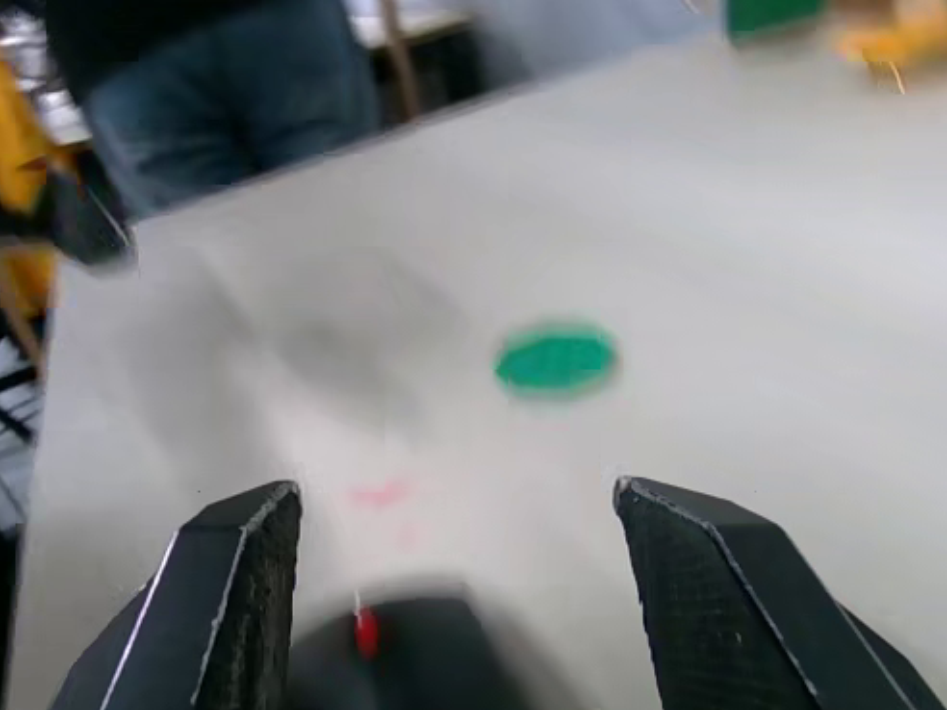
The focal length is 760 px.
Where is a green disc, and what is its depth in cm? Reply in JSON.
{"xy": [553, 360], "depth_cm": 29.6}
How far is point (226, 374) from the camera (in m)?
0.366
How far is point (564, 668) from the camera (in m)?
0.185
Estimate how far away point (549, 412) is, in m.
0.270
